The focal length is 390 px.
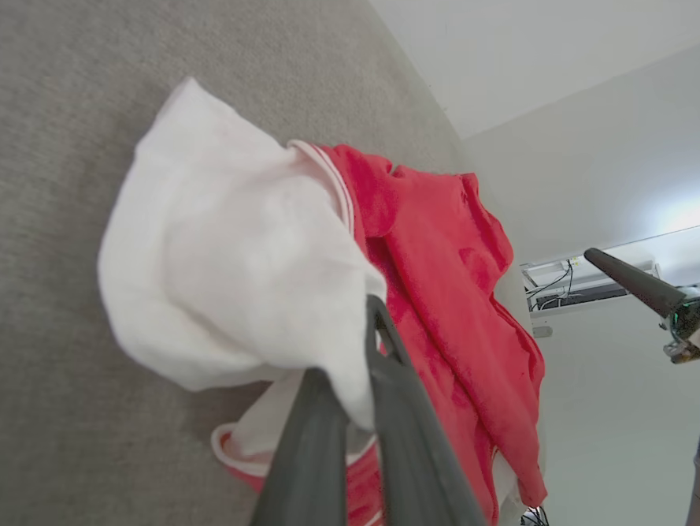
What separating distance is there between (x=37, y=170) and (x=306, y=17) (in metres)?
0.175

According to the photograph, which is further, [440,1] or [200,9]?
[440,1]

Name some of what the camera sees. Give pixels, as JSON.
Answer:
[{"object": "white panel", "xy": [226, 252]}]

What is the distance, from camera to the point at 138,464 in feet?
0.376

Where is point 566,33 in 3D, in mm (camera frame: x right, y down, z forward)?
(335, -354, 571)

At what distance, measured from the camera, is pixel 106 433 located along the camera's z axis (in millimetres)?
109

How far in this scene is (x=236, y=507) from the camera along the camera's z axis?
0.138 meters

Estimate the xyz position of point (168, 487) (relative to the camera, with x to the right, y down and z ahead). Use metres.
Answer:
(-0.055, 0.069, 0.121)

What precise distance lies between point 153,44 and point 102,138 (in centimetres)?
4.3

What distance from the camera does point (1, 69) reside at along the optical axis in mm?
98

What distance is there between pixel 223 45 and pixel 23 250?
110 mm

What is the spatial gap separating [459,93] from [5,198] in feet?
2.291

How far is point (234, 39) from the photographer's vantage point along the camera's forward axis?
16.4 centimetres

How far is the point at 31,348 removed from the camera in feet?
0.317

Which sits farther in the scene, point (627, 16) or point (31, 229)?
point (627, 16)

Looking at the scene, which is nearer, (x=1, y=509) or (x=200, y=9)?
(x=1, y=509)

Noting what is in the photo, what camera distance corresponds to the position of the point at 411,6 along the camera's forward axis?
0.505 m

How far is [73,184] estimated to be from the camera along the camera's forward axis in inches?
4.24
